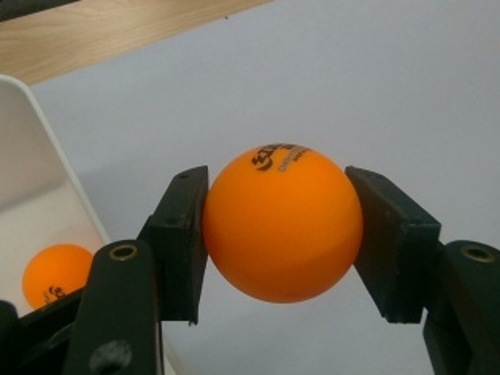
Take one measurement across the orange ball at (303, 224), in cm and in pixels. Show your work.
Physical span ≈ 4.0 cm
Opposite edges: (203, 224), (362, 224)
Span in the image = 362 − 203 = 159 px
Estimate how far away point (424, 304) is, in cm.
7.8
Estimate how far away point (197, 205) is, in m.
0.087
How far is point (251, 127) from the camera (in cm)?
28.9
